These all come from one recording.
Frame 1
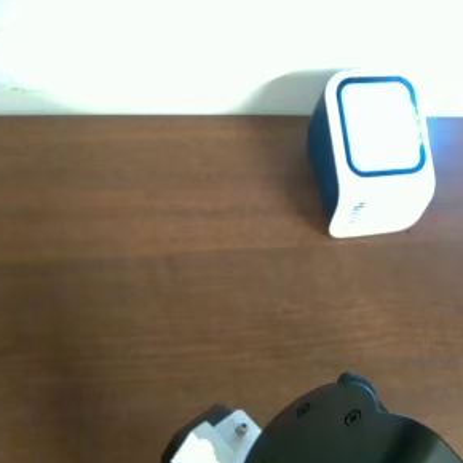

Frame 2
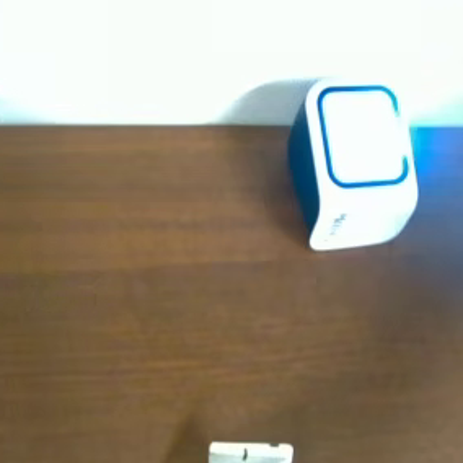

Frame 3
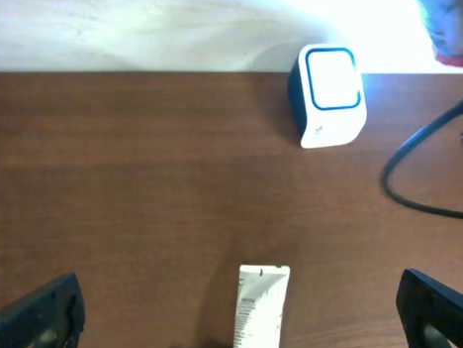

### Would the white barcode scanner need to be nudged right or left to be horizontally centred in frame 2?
Left

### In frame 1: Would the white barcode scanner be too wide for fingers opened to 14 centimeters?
No

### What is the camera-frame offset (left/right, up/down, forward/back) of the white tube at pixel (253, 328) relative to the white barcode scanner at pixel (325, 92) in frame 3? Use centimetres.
10 centimeters to the left, then 27 centimeters down, then 11 centimeters back

